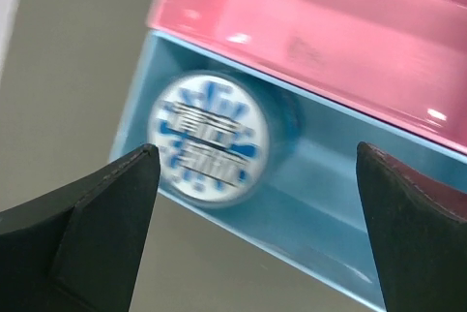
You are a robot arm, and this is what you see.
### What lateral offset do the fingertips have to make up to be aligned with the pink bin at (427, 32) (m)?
right: 0.095 meters

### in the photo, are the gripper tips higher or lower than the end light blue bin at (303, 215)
higher

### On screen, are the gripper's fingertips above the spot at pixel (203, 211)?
yes

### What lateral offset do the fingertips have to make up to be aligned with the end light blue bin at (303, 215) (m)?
right: 0.027 meters

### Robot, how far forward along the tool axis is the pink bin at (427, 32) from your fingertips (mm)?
85 millimeters

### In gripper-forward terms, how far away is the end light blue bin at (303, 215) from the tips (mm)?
9 millimeters

